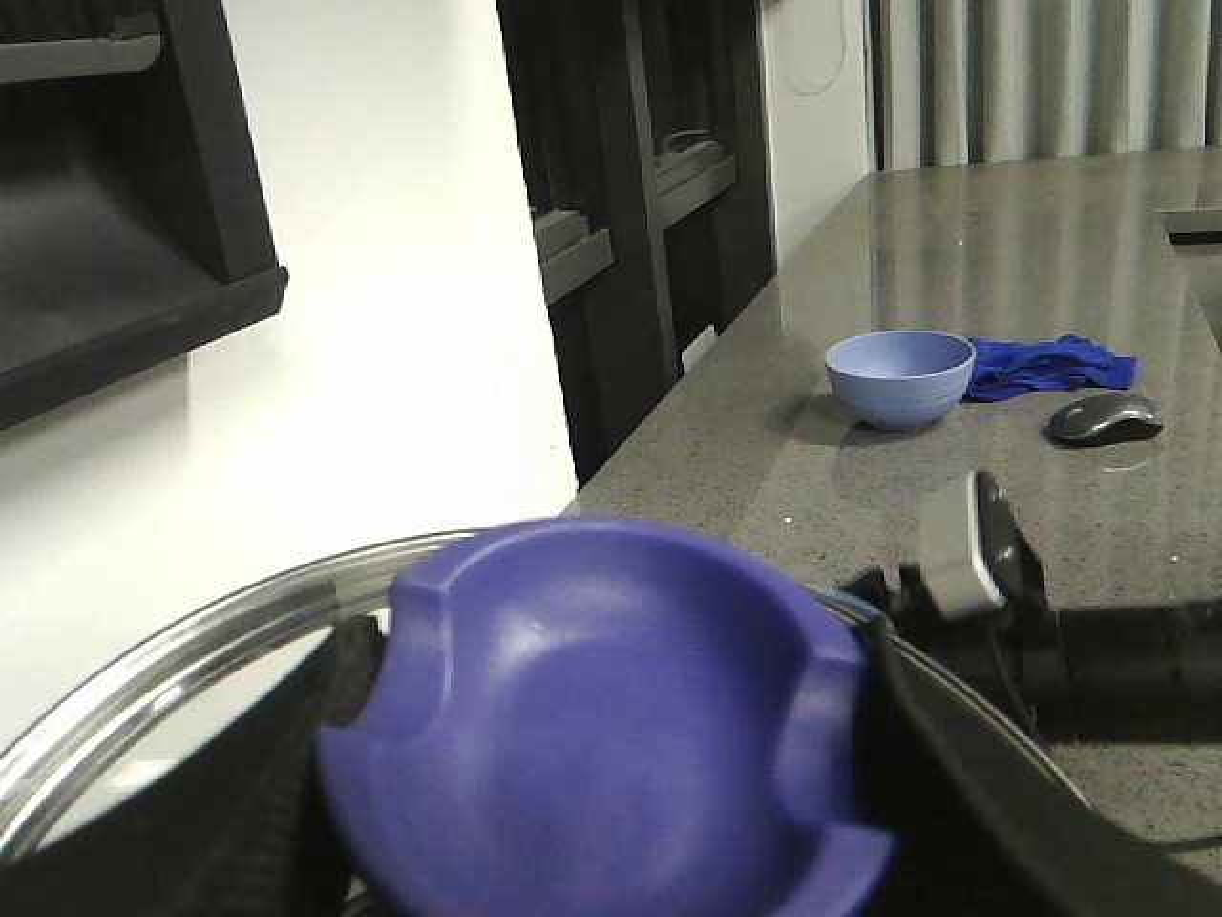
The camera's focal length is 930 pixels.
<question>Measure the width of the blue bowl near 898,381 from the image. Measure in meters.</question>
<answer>Probably around 0.127 m.</answer>
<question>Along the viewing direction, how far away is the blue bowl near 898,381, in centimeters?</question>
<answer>Depth: 87.8 cm.</answer>
